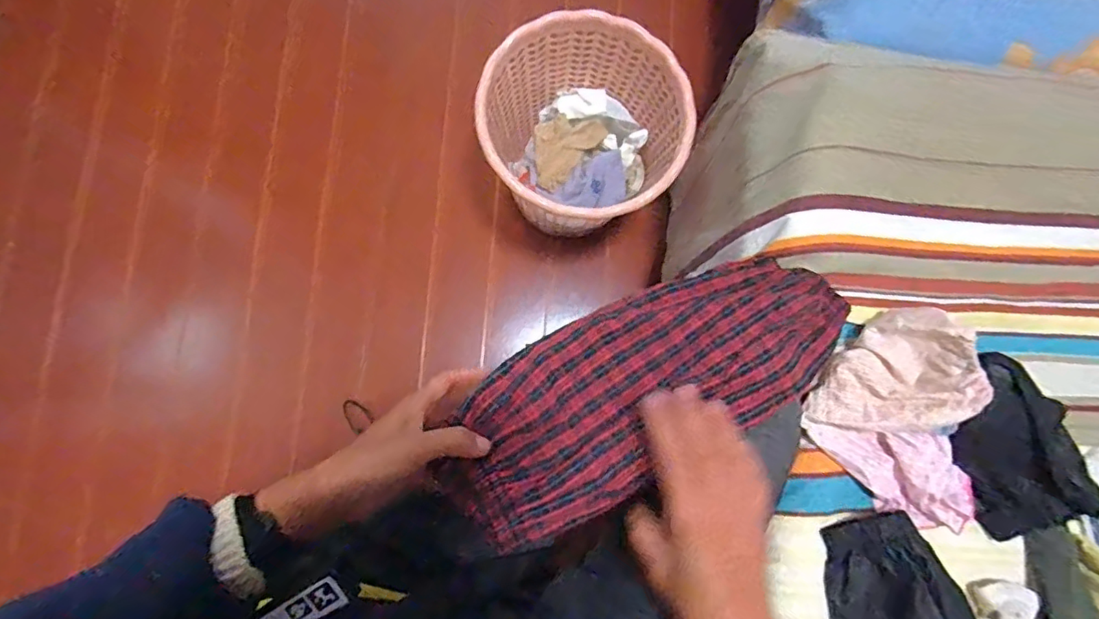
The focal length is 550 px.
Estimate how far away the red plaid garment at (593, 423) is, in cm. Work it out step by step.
Edges: (446, 495), (823, 276)
True size ≈ 35.9 cm
Size in pixels = sqrt((823 - 446)^2 + (495 - 276)^2) = 436 px
Distance = focal length * true size / size in pixels = 550 * 35.9 / 436 = 45.3 cm
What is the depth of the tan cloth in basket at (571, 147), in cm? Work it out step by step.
Edges: (556, 115), (555, 189)
True size ≈ 11.1 cm
Size in pixels = sqrt((556 - 555)^2 + (189 - 115)^2) = 74 px
Distance = focal length * true size / size in pixels = 550 * 11.1 / 74 = 82.5 cm
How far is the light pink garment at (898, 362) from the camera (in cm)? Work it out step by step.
Edges: (808, 394), (992, 393)
True size ≈ 15.8 cm
Size in pixels = sqrt((992 - 808)^2 + (394 - 393)^2) = 184 px
Distance = focal length * true size / size in pixels = 550 * 15.8 / 184 = 47.2 cm
